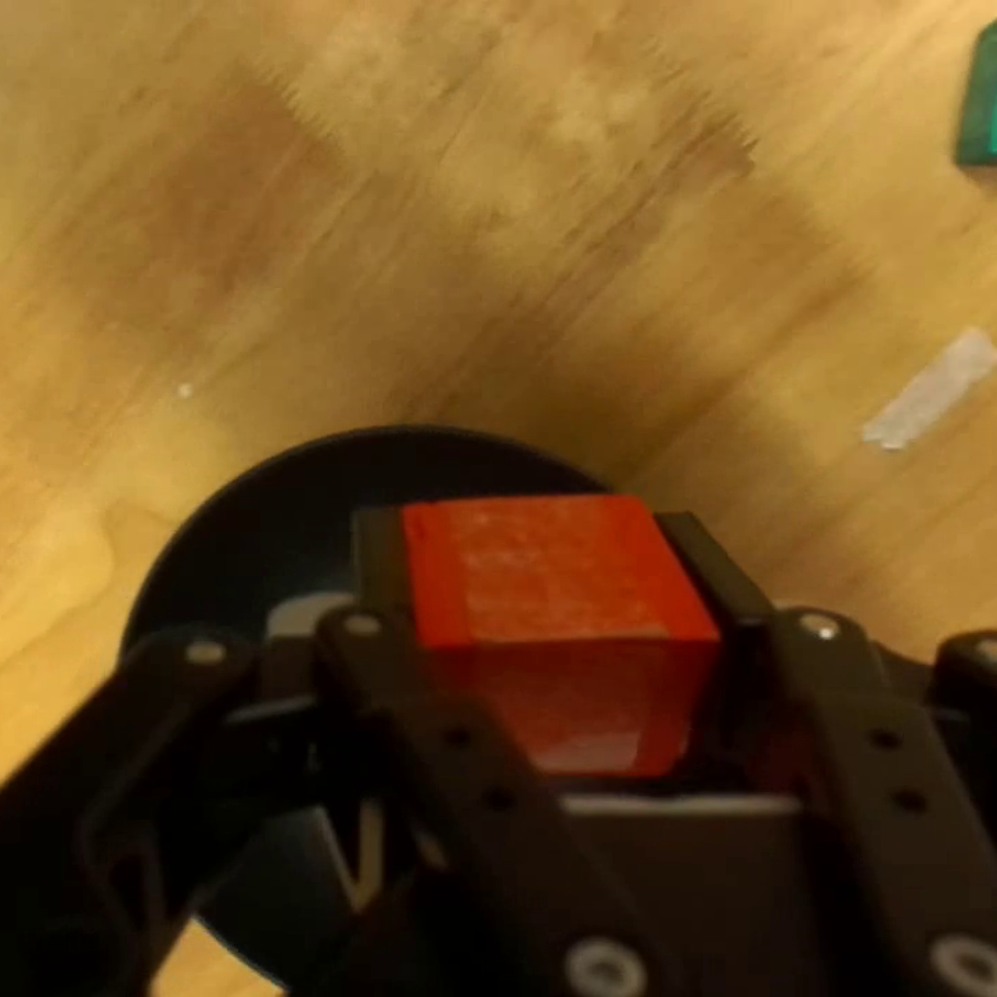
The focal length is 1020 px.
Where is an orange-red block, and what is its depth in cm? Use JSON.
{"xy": [567, 627], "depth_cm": 13.0}
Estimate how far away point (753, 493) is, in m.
0.295
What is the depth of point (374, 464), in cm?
25.7
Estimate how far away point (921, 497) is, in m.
0.287
